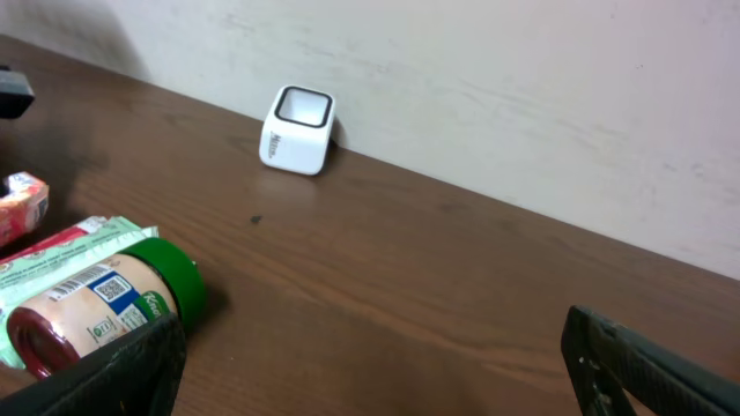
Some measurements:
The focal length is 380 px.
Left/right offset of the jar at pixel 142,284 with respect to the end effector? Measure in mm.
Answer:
Left by 133mm.
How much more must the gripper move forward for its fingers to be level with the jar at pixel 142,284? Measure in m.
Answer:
0.109m.
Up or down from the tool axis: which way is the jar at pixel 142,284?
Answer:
Down.
